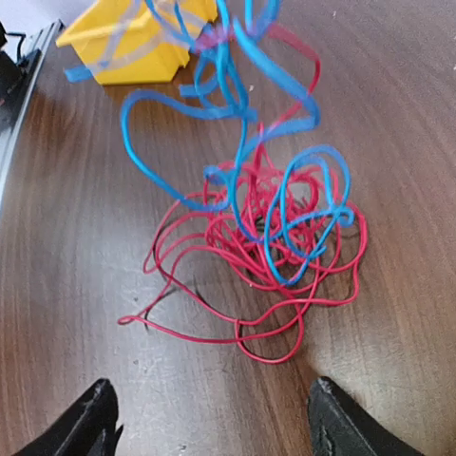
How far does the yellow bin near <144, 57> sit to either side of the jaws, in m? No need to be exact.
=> Looks like 0.06 metres left.
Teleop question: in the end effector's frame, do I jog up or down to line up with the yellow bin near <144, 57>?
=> It's up in the gripper's frame.
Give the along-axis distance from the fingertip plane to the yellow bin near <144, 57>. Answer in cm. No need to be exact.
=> Looks like 25 centimetres.
